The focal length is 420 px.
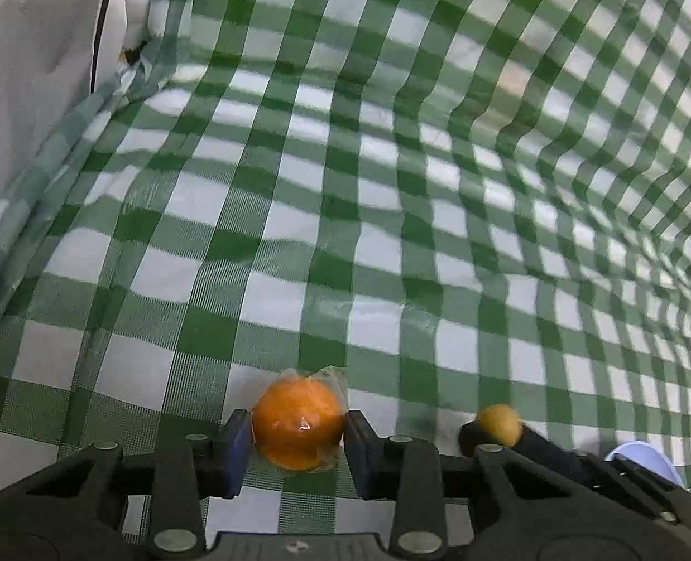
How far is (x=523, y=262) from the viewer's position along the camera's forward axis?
1.123 feet

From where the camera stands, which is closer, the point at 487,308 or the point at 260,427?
the point at 260,427

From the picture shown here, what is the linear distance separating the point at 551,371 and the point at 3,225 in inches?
14.58

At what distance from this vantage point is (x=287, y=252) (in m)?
0.250

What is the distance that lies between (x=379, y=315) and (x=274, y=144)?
0.158 metres

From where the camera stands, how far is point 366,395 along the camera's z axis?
22.1 centimetres

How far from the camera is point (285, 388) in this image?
0.150 meters

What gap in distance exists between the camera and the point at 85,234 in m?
0.200

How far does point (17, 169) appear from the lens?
0.590 ft

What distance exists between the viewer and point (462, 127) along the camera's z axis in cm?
41.6

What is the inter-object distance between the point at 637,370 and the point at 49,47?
0.543 m

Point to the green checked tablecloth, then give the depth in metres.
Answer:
[312,226], 0.270 metres

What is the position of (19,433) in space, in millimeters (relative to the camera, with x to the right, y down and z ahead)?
(-147, 67, 135)

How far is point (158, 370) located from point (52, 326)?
0.200 ft

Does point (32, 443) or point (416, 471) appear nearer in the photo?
point (416, 471)

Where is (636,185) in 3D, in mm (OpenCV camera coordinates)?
(401, -138, 455)

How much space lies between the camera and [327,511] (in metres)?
0.178

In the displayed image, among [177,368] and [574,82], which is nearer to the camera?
[177,368]
